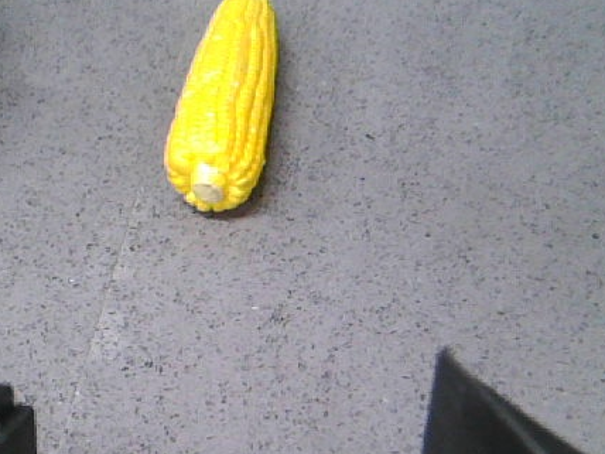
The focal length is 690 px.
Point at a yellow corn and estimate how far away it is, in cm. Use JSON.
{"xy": [215, 144], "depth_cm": 33.7}
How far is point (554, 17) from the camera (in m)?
0.466
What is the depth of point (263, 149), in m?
0.360
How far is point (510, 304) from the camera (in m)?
0.331
